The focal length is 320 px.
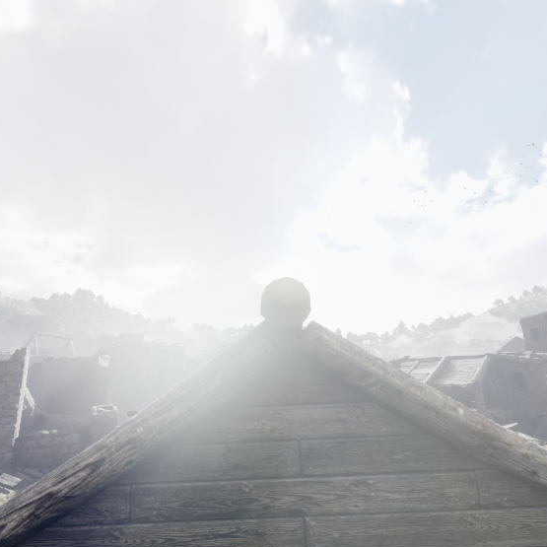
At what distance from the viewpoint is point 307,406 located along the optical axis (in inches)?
111

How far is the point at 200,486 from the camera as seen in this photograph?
265cm

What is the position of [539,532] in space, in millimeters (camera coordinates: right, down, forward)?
(2213, 2181, 2629)

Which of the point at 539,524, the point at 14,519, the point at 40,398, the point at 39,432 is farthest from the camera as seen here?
the point at 40,398

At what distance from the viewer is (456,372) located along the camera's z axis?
19108 millimetres

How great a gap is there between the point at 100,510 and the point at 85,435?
1797 centimetres

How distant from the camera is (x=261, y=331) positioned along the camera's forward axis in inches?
109

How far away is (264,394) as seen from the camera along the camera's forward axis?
2.83m

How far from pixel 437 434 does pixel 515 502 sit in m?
0.84

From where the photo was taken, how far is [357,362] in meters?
2.74

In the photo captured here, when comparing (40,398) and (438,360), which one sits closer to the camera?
(438,360)

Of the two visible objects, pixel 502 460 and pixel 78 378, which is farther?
pixel 78 378

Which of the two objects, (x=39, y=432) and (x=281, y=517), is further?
(x=39, y=432)

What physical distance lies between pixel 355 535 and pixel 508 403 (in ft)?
67.0

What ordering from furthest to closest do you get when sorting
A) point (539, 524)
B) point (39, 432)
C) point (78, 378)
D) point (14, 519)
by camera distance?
point (78, 378), point (39, 432), point (539, 524), point (14, 519)

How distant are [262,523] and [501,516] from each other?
2011mm

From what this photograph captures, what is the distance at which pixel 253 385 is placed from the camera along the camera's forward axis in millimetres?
2811

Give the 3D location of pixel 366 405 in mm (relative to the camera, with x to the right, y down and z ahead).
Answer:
(828, 1210, 2825)

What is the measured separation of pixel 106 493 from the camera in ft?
8.62

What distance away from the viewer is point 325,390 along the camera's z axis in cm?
285

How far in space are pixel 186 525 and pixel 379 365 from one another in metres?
2.16

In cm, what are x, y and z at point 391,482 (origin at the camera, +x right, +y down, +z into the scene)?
(102, 182, 269)

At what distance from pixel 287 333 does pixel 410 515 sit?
1854 mm
